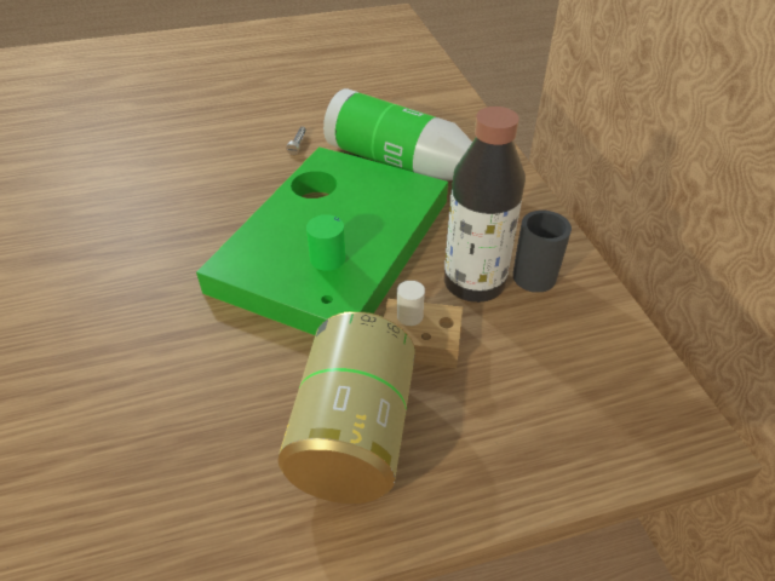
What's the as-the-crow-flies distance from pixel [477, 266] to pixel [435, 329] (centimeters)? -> 6.5
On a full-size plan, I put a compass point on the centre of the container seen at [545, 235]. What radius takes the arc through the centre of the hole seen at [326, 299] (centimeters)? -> 18.9
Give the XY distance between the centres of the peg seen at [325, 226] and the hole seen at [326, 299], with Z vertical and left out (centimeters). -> 4.9
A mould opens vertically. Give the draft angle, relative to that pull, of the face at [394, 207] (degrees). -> 90
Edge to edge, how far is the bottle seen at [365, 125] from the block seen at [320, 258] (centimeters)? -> 0.6
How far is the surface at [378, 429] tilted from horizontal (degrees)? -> 41
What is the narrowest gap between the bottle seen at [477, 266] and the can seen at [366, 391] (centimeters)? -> 9.7
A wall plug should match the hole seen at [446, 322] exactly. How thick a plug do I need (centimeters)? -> 1.2
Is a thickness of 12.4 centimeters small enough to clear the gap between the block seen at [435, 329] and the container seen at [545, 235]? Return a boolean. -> False
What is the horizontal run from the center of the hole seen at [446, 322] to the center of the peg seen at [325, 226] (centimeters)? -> 12.1
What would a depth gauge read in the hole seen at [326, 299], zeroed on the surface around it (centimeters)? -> 0.7
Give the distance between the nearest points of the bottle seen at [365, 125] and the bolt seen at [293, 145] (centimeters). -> 3.1
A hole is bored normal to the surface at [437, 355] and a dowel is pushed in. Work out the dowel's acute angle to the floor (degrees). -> 0
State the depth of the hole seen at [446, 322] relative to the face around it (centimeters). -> 0.6
